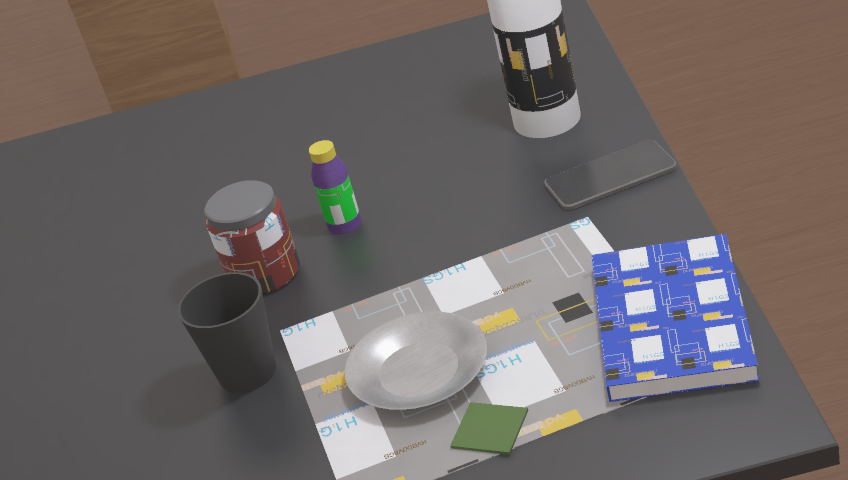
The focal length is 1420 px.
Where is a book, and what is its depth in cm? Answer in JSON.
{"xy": [672, 319], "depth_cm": 145.0}
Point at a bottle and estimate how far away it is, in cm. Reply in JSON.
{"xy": [333, 189], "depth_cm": 170.4}
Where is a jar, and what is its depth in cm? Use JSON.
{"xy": [252, 233], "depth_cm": 162.2}
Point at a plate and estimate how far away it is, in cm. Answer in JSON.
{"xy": [415, 360], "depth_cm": 151.3}
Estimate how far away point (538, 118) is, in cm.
180.1
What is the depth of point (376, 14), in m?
4.168
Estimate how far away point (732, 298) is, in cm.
145.5
